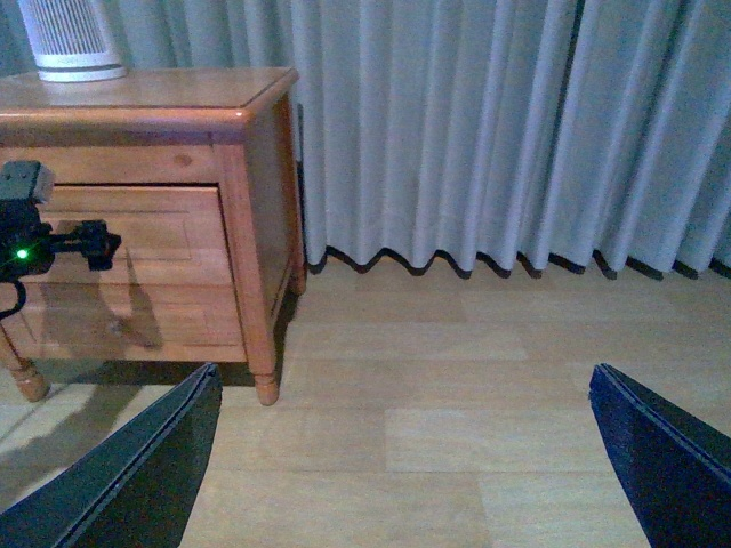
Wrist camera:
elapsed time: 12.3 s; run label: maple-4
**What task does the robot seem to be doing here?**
The open gripper seems to be moving around or looking over a room, with no clear task under way yet.

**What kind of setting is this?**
A room with a wood-look floor

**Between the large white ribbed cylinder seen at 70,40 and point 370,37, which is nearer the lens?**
the large white ribbed cylinder seen at 70,40

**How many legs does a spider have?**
A spider has eight legs.

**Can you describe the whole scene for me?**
A brown wooden cabinet with drawers stands on the left, with a white ribbed object on top and a dark jointed device with a green light in front. Long grey-blue curtains hang across the back above a pale wood-look floor. Two dark gripper jaws reach in from the bottom corners.

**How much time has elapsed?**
12.3 s

